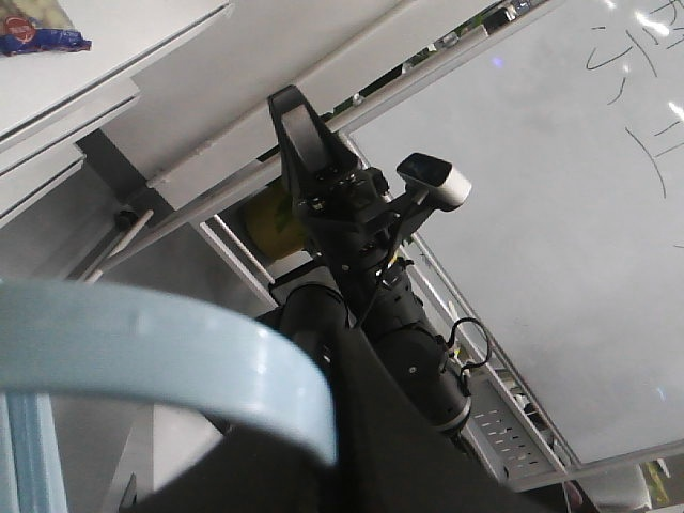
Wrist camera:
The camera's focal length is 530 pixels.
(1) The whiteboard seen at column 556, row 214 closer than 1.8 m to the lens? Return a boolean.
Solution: true
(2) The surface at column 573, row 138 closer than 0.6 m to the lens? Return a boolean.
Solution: false
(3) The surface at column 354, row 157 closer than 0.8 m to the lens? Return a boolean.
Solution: true
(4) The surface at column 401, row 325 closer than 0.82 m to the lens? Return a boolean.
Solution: true
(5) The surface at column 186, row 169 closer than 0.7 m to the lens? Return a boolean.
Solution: false
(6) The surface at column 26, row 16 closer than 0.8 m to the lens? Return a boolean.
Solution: true
